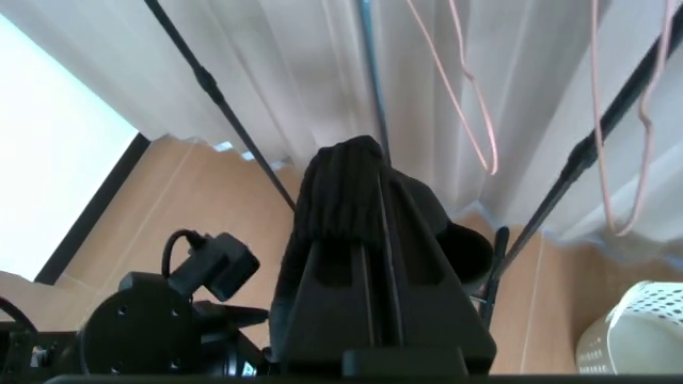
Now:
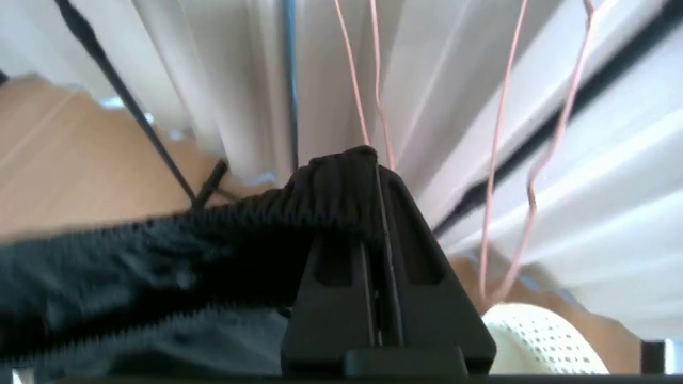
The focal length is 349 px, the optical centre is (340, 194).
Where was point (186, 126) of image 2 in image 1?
[284, 155]
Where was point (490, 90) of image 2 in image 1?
[582, 47]
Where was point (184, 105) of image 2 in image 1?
[282, 134]
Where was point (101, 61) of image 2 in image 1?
[222, 105]
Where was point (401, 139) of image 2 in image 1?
[492, 123]
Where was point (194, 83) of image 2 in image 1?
[290, 112]
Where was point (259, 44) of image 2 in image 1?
[342, 62]
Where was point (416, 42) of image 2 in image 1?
[492, 20]
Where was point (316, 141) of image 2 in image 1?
[405, 142]
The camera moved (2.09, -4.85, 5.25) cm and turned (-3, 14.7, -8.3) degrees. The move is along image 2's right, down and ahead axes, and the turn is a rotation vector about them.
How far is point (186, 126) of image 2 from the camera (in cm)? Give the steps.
In image 1: (284, 155)
Lens distortion: small
Without the rotation = (284, 155) rotated by (3, -14.7, 8.3) degrees = (194, 117)
Parallax in y = 117 - 126 = -9 px, too small to triangulate
Depth by eye: about 140.9 cm
